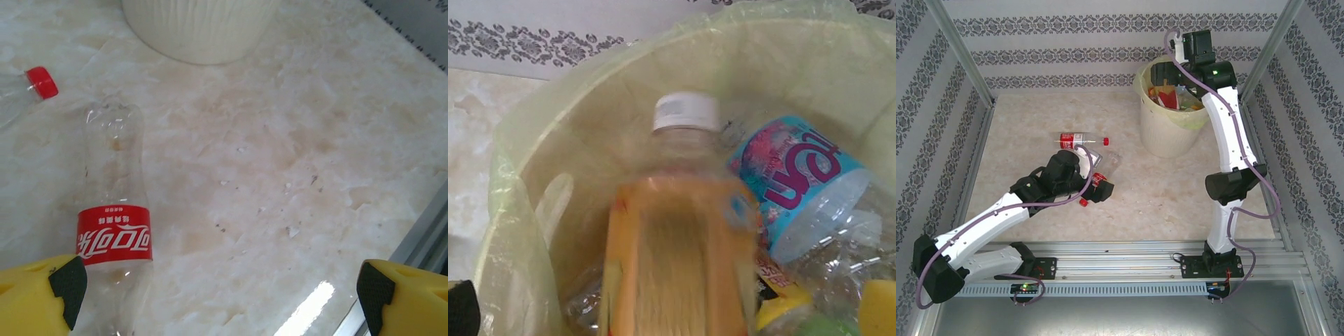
In the photo, the blue label near (798, 175) is found to the right of the gripper.
Relative to my fingers, the white cap near (686, 111) is on my right.
The forward offset of the blue label near (798, 175) from the gripper's fingertips along the gripper's axis is 10.3 cm.
By my estimate, the white cap near (686, 111) is 21.5 cm from the camera.
